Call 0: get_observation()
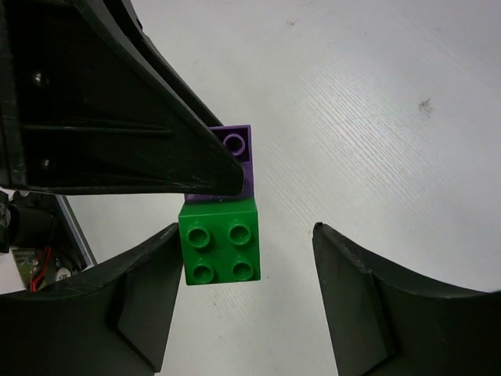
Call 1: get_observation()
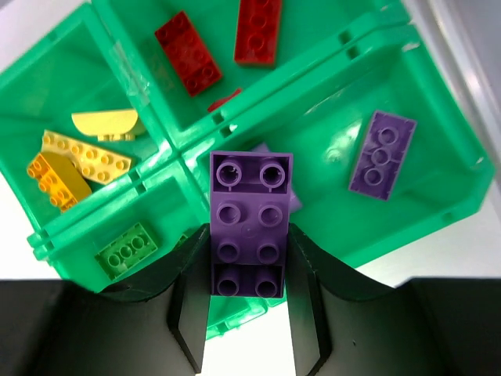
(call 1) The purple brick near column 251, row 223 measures 0.031 meters across.
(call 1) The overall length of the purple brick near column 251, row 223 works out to 0.061 meters.
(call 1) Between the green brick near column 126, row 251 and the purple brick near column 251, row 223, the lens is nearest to the purple brick.
